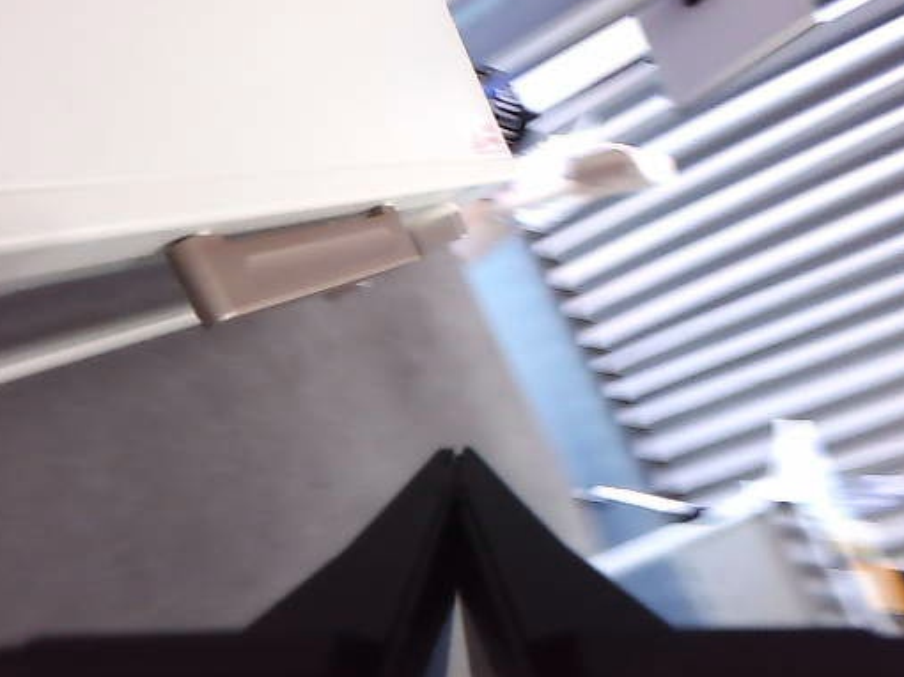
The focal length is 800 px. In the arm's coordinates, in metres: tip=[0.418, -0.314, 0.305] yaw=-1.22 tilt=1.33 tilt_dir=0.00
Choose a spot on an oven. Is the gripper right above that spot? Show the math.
Oven: at (140, 48)
Where the gripper would land: (91, 652)
Error right in the picture ≈ -0.052 m (measured in the arm's xy plane; from this camera angle, the point appears right of the landing spot)
Error up in the picture ≈ 0.151 m
Picture right, in the arm's axes = (cos(yaw), sin(yaw)) = (cos(-1.22), sin(-1.22)) = (0.344, -0.939)
Picture up, in the arm's axes = (-sin(yaw), cos(yaw)) = (0.939, 0.344)
Move = error right · picture right + error up · picture up = -0.052 · (0.344, -0.939) + 0.151 · (0.939, 0.344) = (0.124, 0.101) m
Goal = tip + move = (0.418, -0.314) + (0.124, 0.101) = (0.542, -0.213) m
Length of the move = √(0.124² + 0.101²) = 0.160 m
Lined up (within 0.02 m)? 0.160 ≥ 0.02, so no
